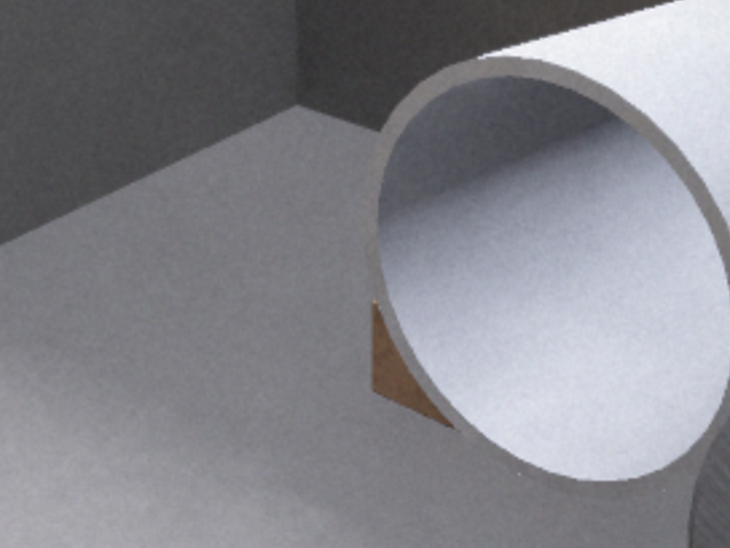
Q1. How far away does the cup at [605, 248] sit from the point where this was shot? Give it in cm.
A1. 38.2 centimeters

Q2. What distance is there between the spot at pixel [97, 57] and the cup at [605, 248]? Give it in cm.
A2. 15.0 centimeters

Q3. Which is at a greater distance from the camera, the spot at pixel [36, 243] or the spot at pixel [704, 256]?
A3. The spot at pixel [36, 243]

